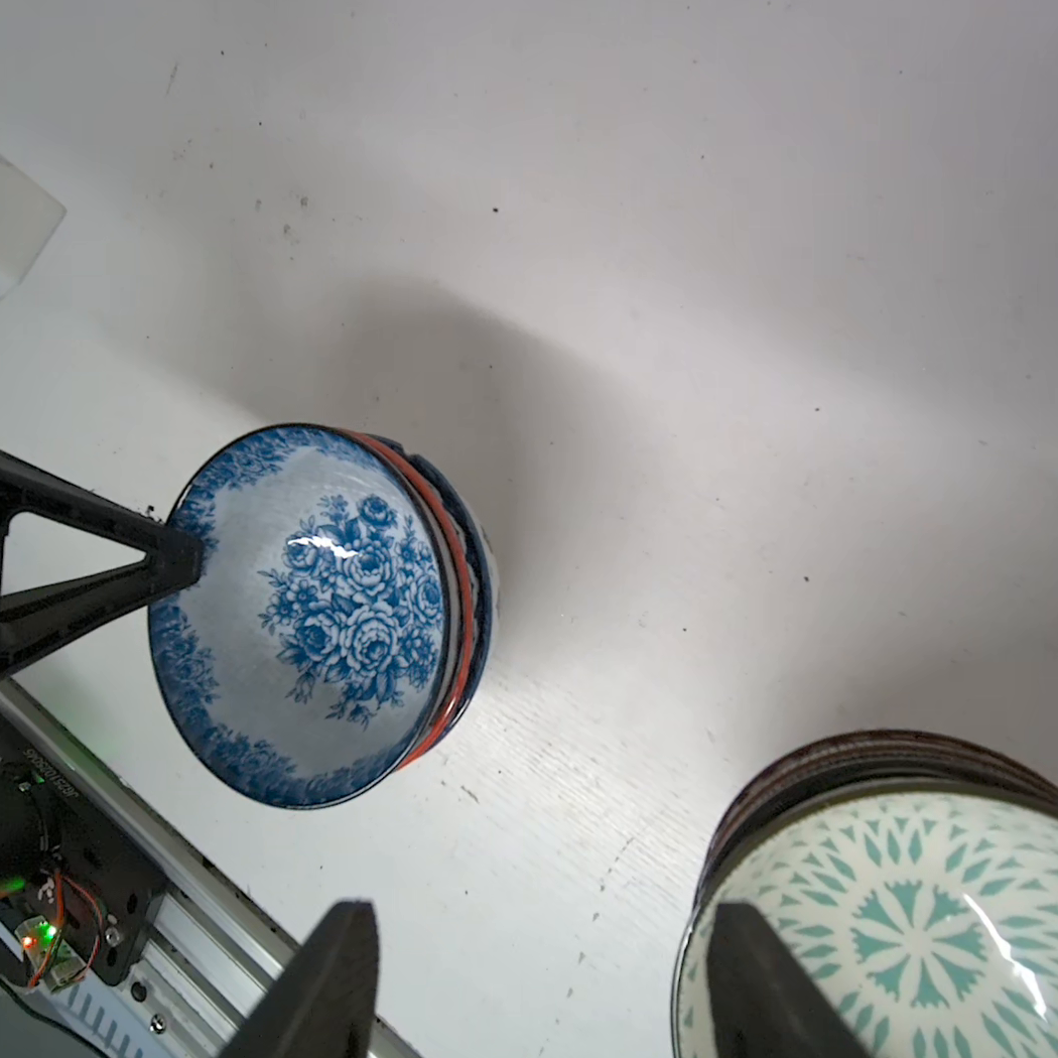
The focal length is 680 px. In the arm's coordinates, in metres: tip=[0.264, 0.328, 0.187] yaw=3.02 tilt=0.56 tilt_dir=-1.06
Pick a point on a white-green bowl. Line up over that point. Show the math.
White-green bowl: pixel (1023, 978)
Where the gripper would land: (692, 684)
Error right in the image ≈ 0.092 m
Error up in the image ≈ -0.054 m
Image right, in the arm's axes = (cos(yaw), sin(yaw)) = (cos(3.02), sin(3.02)) = (-0.993, 0.121)
Image up, in the arm's axes = (-sin(yaw), cos(yaw)) = (-0.121, -0.993)
Move = error right * image right + error up * image up = 0.092 * (-0.993, 0.121) + (-0.054) * (-0.121, -0.993) = (-0.085, 0.065) m
Goal = tip + move = (0.264, 0.328) + (-0.085, 0.065) = (0.179, 0.393) m
Distance to move = sqrt((-0.085)^2 + 0.065^2) = 0.107 m
Lined up before the move (within 0.02 m)? 0.107 >= 0.02, so no
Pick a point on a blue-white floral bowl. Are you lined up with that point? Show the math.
Blue-white floral bowl: pixel (319, 601)
Where the gripper would land: (692, 684)
Error right in the image ≈ -0.137 m
Error up in the image ≈ 0.029 m
Image right, in the arm's axes = (cos(yaw), sin(yaw)) = (cos(3.02), sin(3.02)) = (-0.993, 0.121)
Image up, in the arm's axes = (-sin(yaw), cos(yaw)) = (-0.121, -0.993)
Move = error right * image right + error up * image up = -0.137 * (-0.993, 0.121) + 0.029 * (-0.121, -0.993) = (0.133, -0.045) m
Goal = tip + move = (0.264, 0.328) + (0.133, -0.045) = (0.397, 0.283) m
Distance to move = sqrt(0.133^2 + (-0.045)^2) = 0.140 m
Lined up (within 0.02 m)? 0.140 >= 0.02, so no
